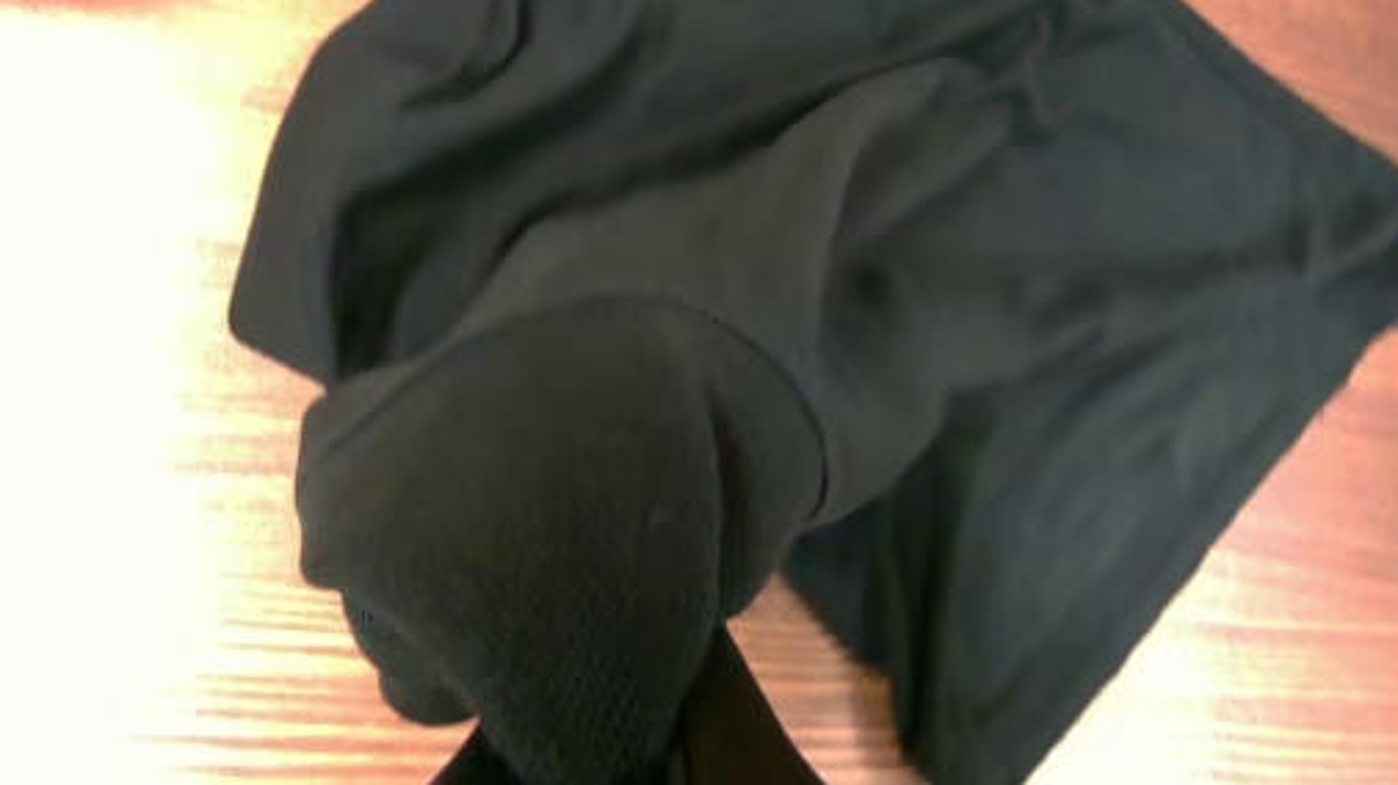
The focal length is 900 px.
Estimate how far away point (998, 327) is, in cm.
39.9
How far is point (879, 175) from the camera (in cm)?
39.0
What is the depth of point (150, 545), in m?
0.303
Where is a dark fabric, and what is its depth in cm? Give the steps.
Pixel: (799, 222)
Endpoints: (375, 4), (1138, 638)
Size in the image = √((1138 - 375)² + (638 - 4)²) = 992 px
True size ≈ 42.5 cm
Depth = focal length · true size / size in the image = 900 · 42.5 / 992 = 38.6 cm
